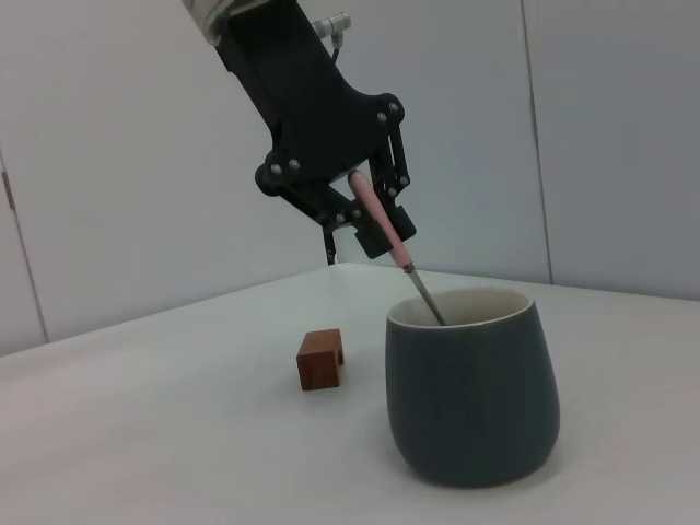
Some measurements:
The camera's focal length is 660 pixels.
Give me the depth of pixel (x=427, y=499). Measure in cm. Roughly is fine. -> 36 centimeters
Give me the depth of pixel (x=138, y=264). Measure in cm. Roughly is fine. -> 92 centimeters
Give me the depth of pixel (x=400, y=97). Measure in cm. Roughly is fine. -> 86 centimeters
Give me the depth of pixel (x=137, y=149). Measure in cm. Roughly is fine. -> 90 centimeters
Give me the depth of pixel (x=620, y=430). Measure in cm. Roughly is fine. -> 40 centimeters
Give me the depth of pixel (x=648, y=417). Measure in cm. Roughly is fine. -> 41 centimeters
